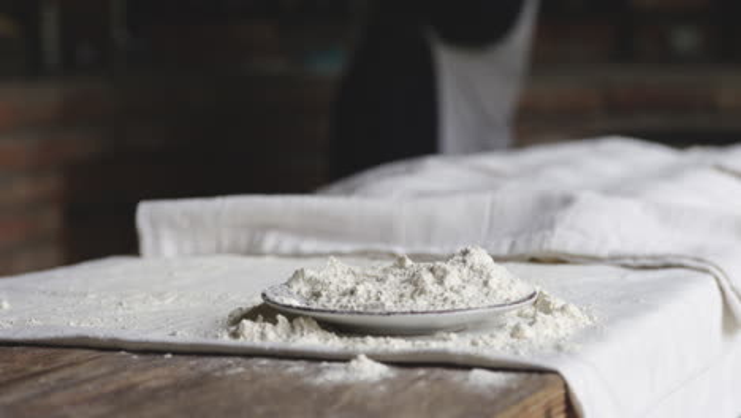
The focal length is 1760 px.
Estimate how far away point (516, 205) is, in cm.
170.9
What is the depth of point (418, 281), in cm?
130.1
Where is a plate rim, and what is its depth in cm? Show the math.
Location: (395, 312)
Edges: (262, 296), (531, 303)
Size in the image = sqrt((531 - 262)^2 + (303 - 296)^2) = 269 px
Real size: about 19.7 cm
Distance from the camera = focal length * real size / size in the image = 1760 * 19.7 / 269 = 128.9 cm
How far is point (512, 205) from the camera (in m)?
1.713
